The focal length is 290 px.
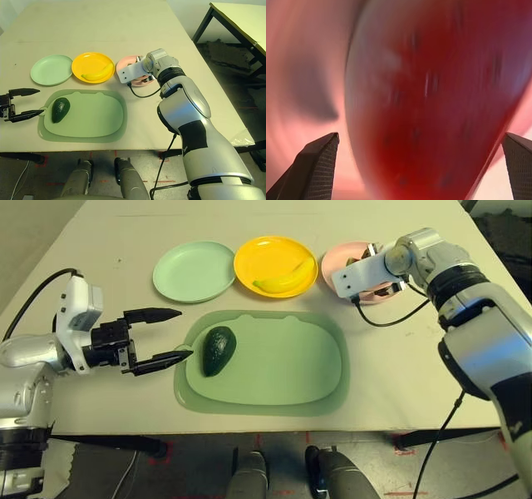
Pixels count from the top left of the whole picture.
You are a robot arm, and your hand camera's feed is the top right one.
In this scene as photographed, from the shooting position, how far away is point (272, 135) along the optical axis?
0.425 feet

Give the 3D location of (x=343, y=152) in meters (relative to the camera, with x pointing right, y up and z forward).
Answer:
(-0.029, -0.028, 0.148)

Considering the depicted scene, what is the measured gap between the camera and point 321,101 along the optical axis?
0.439 feet

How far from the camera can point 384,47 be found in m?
0.113

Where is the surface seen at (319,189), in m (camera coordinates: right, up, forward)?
(-0.028, -0.031, 0.096)

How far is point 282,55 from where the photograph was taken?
11.2 centimetres

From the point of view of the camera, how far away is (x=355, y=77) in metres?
0.122

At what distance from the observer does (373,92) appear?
117mm

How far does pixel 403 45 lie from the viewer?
0.359 feet

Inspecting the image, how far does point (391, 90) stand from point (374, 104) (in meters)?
0.011

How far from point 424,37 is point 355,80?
0.115 ft

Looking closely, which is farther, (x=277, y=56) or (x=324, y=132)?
(x=324, y=132)

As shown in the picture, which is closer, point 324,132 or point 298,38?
point 298,38

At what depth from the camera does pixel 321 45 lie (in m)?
0.119

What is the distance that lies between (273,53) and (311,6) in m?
0.023

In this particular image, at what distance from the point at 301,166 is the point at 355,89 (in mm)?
42
